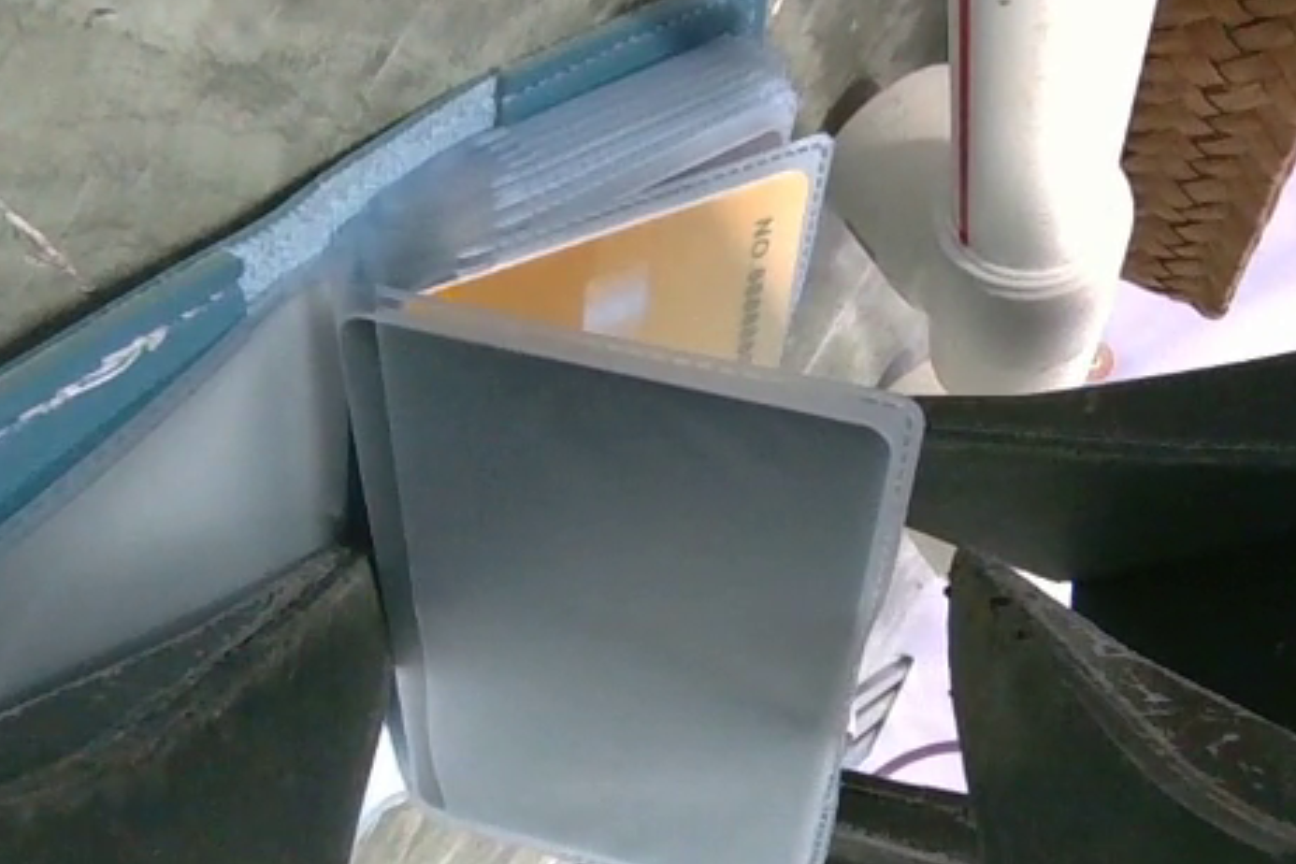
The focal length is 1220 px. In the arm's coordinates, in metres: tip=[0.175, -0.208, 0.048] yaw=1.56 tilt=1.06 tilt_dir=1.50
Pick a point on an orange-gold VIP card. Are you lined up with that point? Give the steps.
Orange-gold VIP card: at (677, 281)
Spot straight below the gripper: (425, 445)
Offset right in the picture ≈ 0.022 m
Offset up in the picture ≈ 0.026 m
Picture right, in the arm's axes = (cos(yaw), sin(yaw)) = (cos(1.56), sin(1.56)) = (0.011, 1.000)
Picture up, in the arm's axes = (-sin(yaw), cos(yaw)) = (-1.000, 0.011)
Move = offset right × picture right + offset up × picture up = 0.022 × (0.011, 1.000) + 0.026 × (-1.000, 0.011) = (-0.026, 0.022) m
Target = tip + move = (0.175, -0.208) + (-0.026, 0.022) = (0.149, -0.186) m
Length of the move = √((-0.026)² + 0.022²) = 0.034 m
Lined up (within 0.02 m)? 0.034 ≥ 0.02, so no
